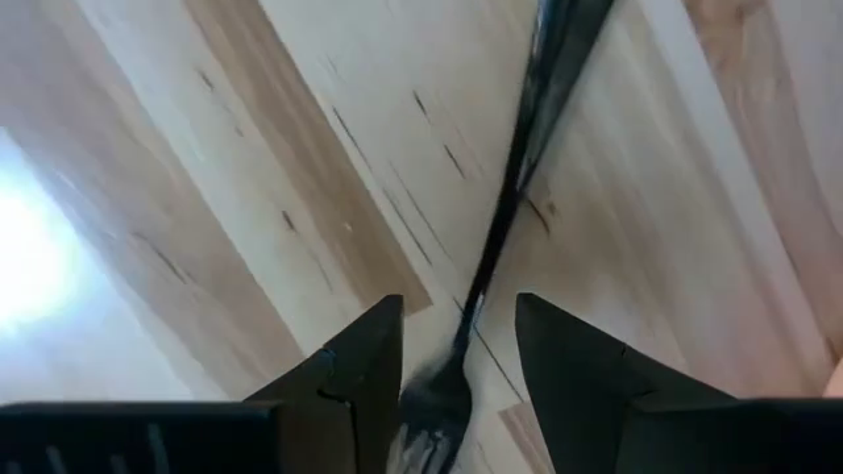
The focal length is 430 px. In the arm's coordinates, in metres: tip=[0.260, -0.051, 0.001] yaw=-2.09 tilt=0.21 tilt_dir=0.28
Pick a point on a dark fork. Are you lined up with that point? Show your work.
Dark fork: at (507, 225)
Where the gripper would land: (466, 296)
Gap right in the image: about 0.011 m
Gap up in the image: about 0.021 m
Image right, in the arm's axes = (cos(yaw), sin(yaw)) = (cos(-2.09), sin(-2.09)) = (-0.496, -0.868)
Image up, in the arm's axes = (-sin(yaw), cos(yaw)) = (0.868, -0.496)
Move = gap right * image right + gap up * image up = 0.011 * (-0.496, -0.868) + 0.021 * (0.868, -0.496) = (0.013, -0.020) m
Goal = tip + move = (0.260, -0.051) + (0.013, -0.020) = (0.273, -0.071) m
Distance to move = sqrt(0.013^2 + (-0.020)^2) = 0.024 m
Lined up (within 0.02 m)? 0.024 >= 0.02, so no
